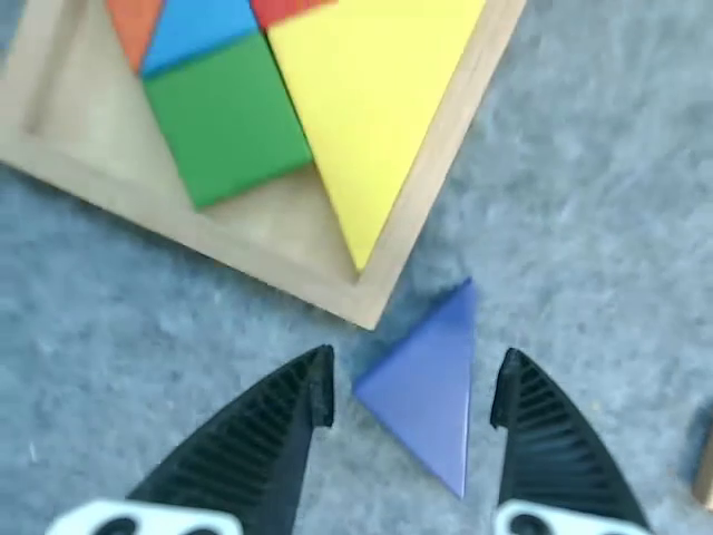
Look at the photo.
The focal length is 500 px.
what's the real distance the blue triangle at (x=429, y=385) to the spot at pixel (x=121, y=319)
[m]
0.094
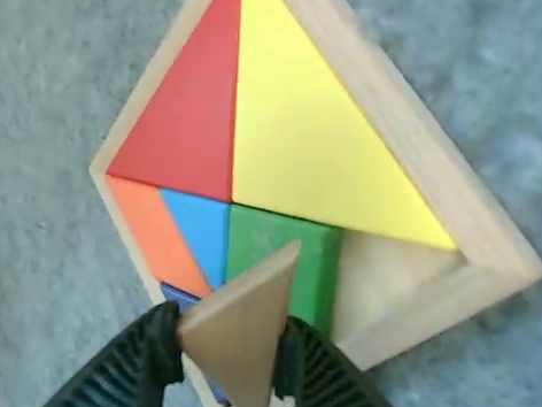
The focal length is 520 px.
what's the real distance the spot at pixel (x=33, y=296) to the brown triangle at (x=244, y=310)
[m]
0.215
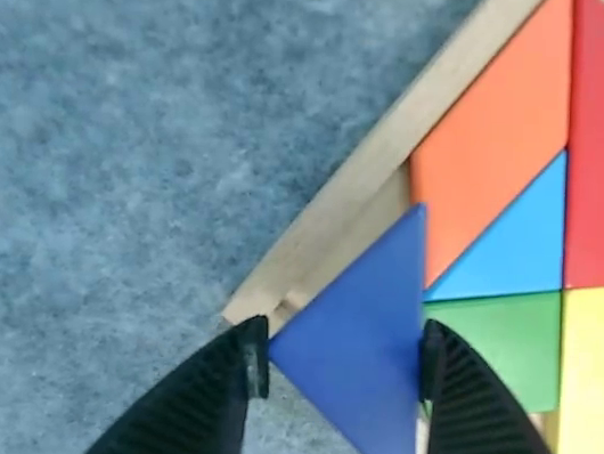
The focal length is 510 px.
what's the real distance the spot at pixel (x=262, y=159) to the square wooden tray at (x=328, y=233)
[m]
0.025
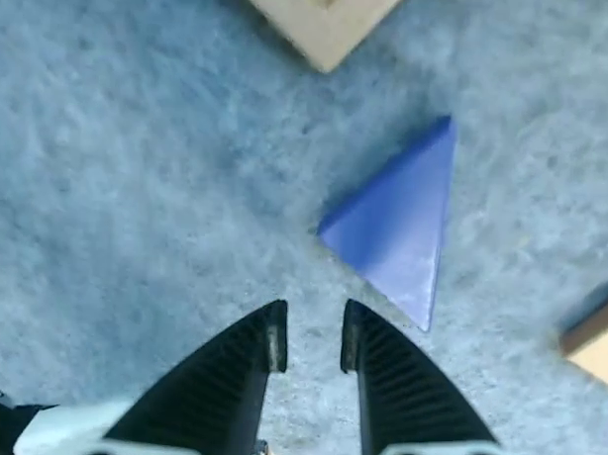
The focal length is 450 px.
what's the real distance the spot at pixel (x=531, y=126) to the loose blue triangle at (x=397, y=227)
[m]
0.042
